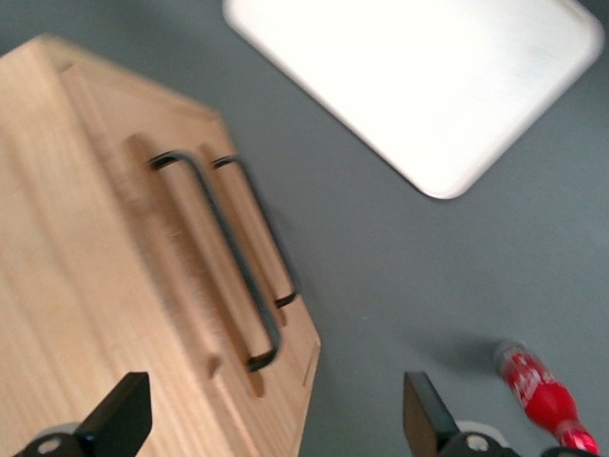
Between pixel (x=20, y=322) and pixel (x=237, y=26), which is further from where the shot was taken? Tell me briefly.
I'd go with pixel (x=237, y=26).
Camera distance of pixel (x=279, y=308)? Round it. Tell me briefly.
Close to 46 centimeters.
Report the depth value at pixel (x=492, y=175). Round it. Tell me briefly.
Roughly 54 centimeters from the viewpoint.
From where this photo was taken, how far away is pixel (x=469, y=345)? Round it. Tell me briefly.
About 57 centimeters from the camera.
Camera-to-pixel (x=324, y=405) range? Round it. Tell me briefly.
That's 61 centimeters.
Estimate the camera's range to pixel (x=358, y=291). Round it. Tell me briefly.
Estimated at 58 centimeters.
